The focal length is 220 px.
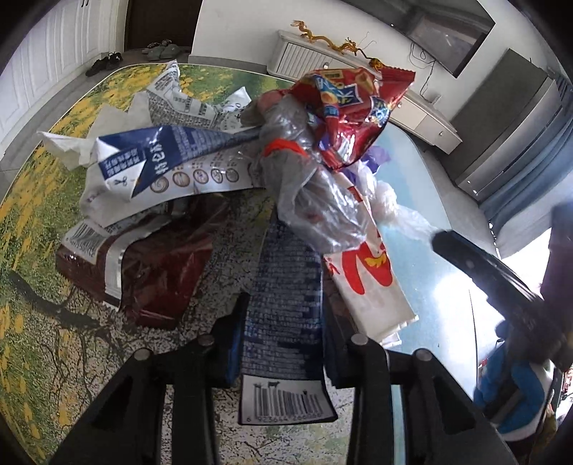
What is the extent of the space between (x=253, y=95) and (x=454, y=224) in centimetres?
161.2

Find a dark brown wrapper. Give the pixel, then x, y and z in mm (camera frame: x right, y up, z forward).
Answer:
(154, 272), at (-55, -13, 81)

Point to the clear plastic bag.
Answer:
(315, 200)

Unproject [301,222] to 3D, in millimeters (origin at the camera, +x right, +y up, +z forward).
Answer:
(7, 7, 83)

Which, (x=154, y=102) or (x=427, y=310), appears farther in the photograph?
(x=427, y=310)

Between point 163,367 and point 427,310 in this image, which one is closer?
point 163,367

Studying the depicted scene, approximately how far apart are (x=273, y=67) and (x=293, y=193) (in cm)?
144.9

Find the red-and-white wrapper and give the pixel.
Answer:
(369, 283)

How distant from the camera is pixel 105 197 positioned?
67 mm

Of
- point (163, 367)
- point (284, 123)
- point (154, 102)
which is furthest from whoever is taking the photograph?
point (154, 102)

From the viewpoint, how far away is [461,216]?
1.359 metres

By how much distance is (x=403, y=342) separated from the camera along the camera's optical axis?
0.150 m

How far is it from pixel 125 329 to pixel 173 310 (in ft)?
0.168

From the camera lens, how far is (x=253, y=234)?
15.2 centimetres

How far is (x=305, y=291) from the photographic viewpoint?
0.094 m

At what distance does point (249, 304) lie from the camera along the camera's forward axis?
0.093 meters

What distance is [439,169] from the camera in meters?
1.614

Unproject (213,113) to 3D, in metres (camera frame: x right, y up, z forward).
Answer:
(-0.051, 0.093, 0.135)

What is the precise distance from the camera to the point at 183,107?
0.122 m

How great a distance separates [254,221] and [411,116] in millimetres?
1823
